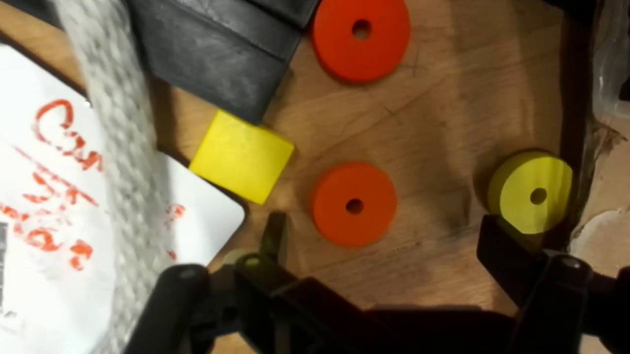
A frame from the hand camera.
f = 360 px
The span of the square yellow block from edge to edge is 1.2 inches.
The distance from the camera to the round orange disc is 5.9 inches.
The depth of the flat white sheet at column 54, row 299 is 5.9 inches.
